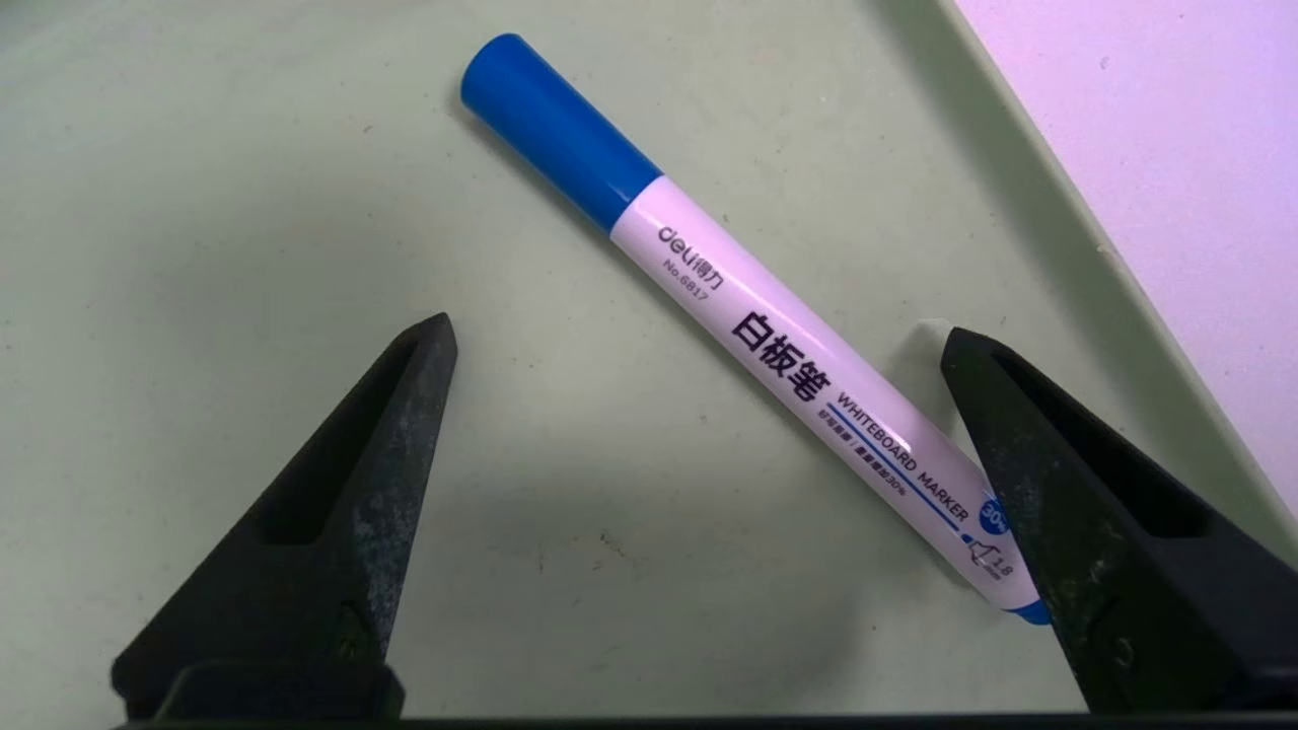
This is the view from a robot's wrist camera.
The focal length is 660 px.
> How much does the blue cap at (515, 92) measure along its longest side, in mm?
I'd say 37 millimeters.
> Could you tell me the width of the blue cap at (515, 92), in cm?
Looks like 1.5 centimeters.
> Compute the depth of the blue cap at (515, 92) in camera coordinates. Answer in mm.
Maybe 115 millimeters.
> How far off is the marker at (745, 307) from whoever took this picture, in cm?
11.4 centimeters, roughly.
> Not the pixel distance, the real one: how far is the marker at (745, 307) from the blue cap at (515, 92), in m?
Estimated: 0.055 meters.
